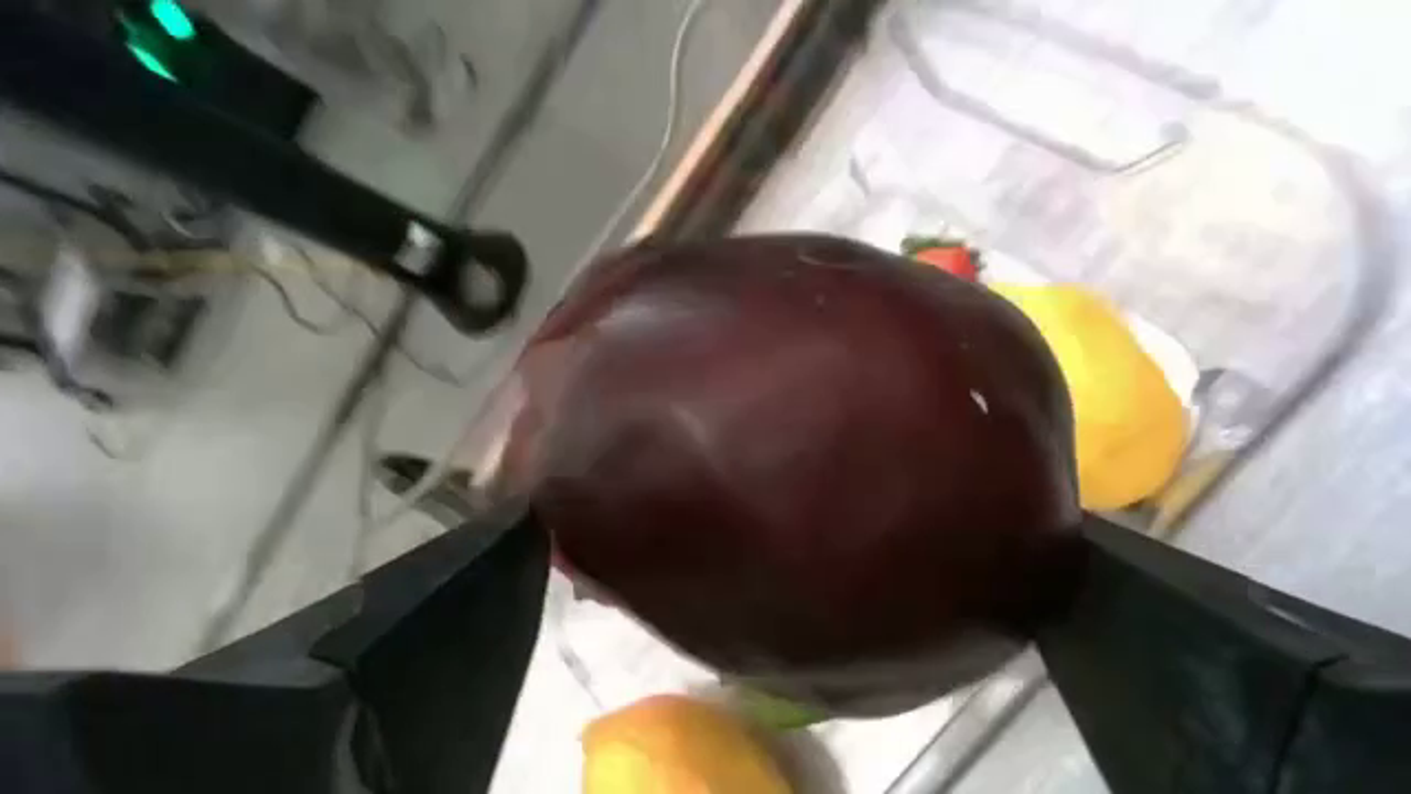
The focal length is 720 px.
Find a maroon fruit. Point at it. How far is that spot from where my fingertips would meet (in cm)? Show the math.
Where the fingertips would meet: pixel (778, 529), depth ≈ 11.0 cm
Maroon fruit: pixel (805, 451), depth ≈ 7.7 cm
Ahead = object depth - fingertip depth = 7.7 - 11.0 = -3.3 cm
Right of the fingertips ≈ 0.0 cm
Down from the fingertips ≈ -1.4 cm
Distance = sqrt(ahead^2 + right^2 + down^2) = sqrt((-3.3)^2 + 0.0^2 + (-1.4)^2) = 3.6 cm
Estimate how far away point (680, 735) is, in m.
0.24
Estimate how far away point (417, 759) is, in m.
0.07
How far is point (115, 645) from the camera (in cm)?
211.7
